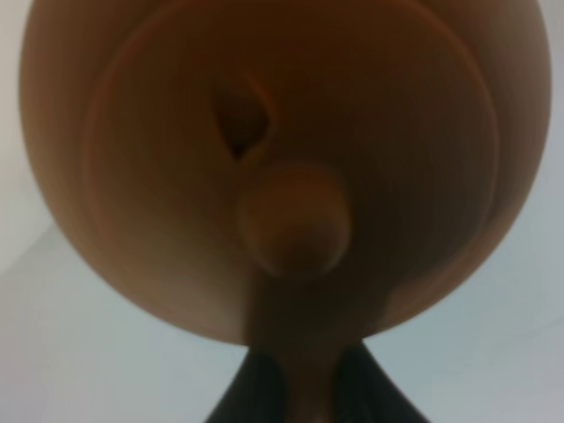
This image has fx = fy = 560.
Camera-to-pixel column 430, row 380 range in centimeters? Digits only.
25
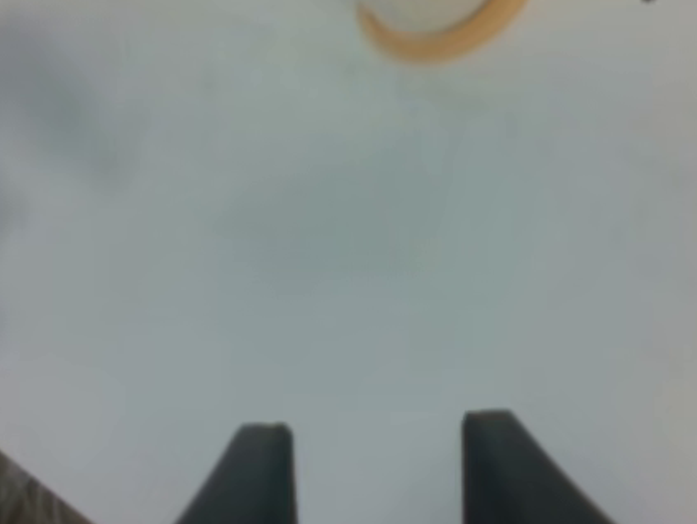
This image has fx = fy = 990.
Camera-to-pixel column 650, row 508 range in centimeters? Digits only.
27
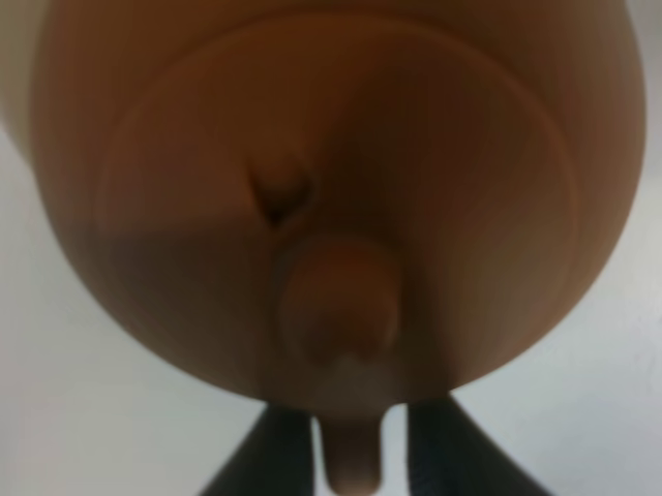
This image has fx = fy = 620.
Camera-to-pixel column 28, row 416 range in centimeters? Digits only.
19
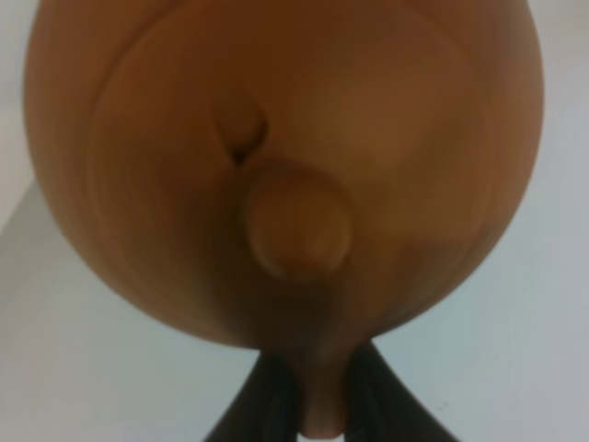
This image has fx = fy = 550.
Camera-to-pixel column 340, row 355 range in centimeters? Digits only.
11
